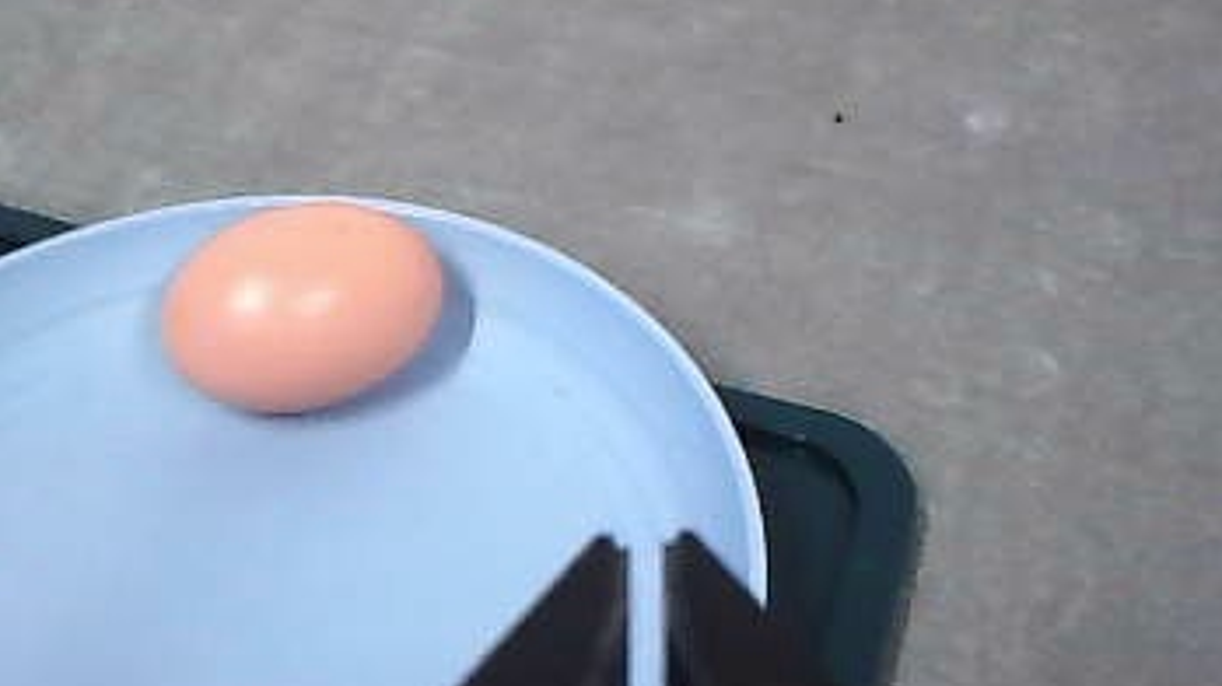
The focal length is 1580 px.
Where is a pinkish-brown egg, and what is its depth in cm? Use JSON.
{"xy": [316, 295], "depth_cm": 32.2}
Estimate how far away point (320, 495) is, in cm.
32.8
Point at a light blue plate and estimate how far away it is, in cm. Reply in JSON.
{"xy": [22, 635], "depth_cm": 30.2}
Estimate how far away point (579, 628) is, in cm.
10.4
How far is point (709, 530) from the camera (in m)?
0.30
